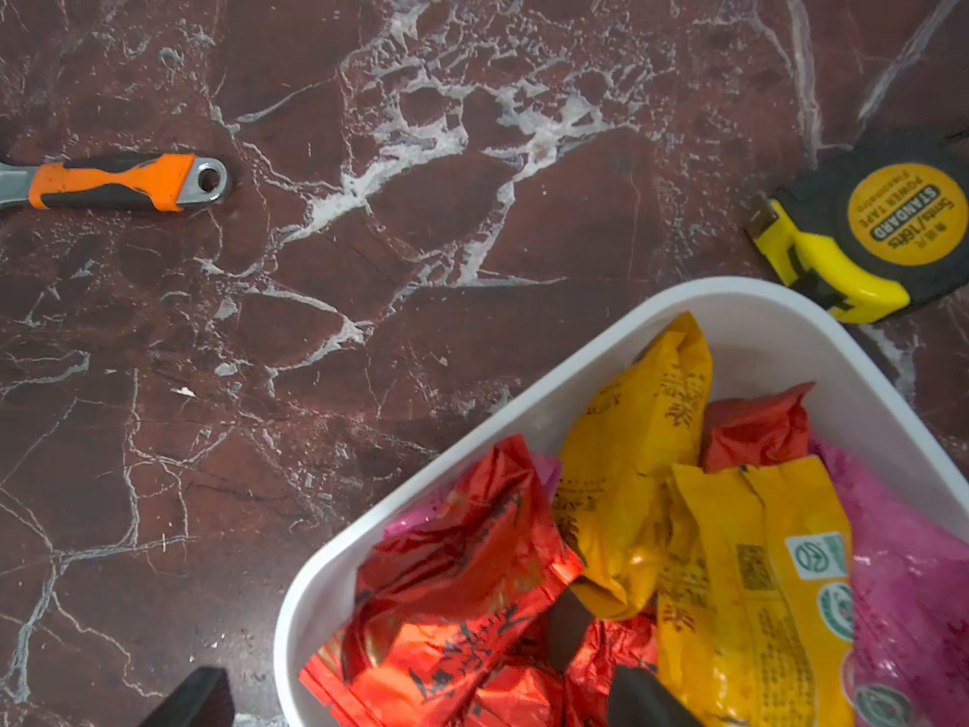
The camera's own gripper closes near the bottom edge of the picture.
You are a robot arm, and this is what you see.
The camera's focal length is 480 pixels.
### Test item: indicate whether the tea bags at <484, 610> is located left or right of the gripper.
right

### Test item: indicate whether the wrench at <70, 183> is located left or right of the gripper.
left

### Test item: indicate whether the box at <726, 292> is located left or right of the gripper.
right

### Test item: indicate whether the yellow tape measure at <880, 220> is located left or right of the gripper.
right

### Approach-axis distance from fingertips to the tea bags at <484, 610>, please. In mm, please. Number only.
64

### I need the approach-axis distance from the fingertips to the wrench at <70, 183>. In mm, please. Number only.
231

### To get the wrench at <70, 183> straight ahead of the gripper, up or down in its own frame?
up

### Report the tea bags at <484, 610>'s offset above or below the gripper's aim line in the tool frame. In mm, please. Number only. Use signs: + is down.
48

